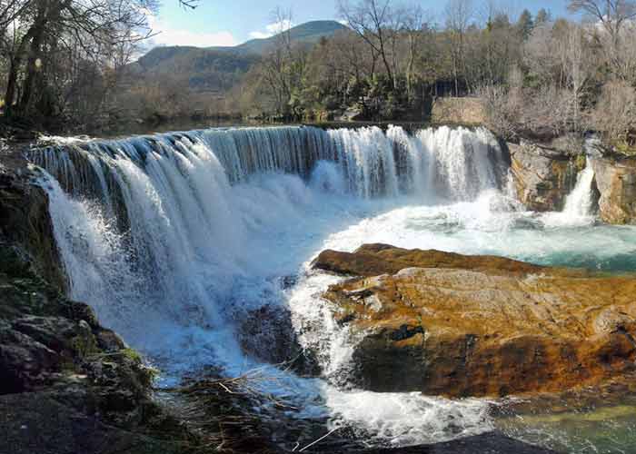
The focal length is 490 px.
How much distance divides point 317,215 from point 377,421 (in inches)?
347

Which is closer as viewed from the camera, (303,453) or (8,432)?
(8,432)

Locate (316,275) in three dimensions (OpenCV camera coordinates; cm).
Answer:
(-2, 77, 780)

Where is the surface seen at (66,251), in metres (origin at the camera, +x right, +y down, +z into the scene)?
(-3.31, 0.33, 6.45)

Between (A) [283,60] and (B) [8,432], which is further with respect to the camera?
(A) [283,60]

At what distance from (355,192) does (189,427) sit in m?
12.3

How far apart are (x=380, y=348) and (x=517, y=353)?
1.54m

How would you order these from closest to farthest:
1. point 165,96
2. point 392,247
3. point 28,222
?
point 28,222
point 392,247
point 165,96

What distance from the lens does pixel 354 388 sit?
18.8 feet

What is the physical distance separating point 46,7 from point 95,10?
0.91m

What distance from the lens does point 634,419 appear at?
182 inches

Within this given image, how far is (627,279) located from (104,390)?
275 inches

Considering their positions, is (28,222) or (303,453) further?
(28,222)

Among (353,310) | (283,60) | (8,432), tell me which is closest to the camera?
(8,432)

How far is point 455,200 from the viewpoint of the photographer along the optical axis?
52.1 feet

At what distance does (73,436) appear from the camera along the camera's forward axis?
2.42 meters

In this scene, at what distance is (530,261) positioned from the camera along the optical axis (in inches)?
386

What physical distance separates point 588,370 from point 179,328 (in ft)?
17.5

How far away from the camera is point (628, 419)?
15.2 feet

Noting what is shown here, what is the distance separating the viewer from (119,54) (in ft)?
45.5

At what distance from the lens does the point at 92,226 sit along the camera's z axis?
730 centimetres

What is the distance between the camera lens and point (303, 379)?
591 centimetres

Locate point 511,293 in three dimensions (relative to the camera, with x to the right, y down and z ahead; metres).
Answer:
(2.51, 0.86, 6.34)
